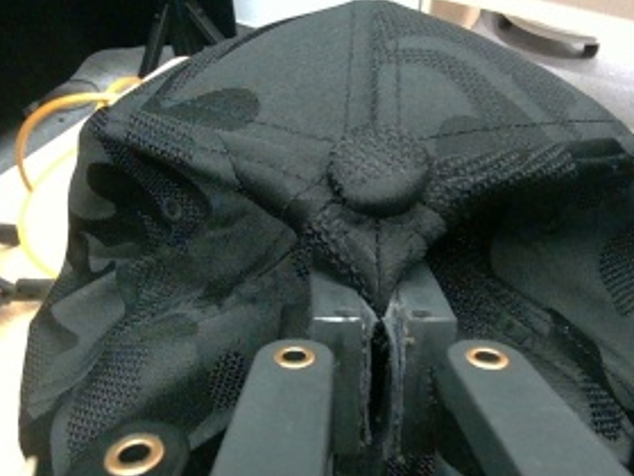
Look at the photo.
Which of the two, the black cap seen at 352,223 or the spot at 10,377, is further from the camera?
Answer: The spot at 10,377
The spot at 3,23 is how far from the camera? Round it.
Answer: 145 centimetres
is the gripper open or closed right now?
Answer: It's nearly closed, with just a narrow gap between the fingertips.
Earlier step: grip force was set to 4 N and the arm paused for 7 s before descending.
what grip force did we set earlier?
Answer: The grip force was set to 4 N.
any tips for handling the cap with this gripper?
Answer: Pinch the fabric gently and lift slowly so it doesn't snag or slip.
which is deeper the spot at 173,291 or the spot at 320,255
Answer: The spot at 173,291
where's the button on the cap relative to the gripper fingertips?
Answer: It's on the crown of the cap, just beyond the fingertips.
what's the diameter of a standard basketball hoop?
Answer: A standard basketball hoop is 18 inches across, about 46 cm.
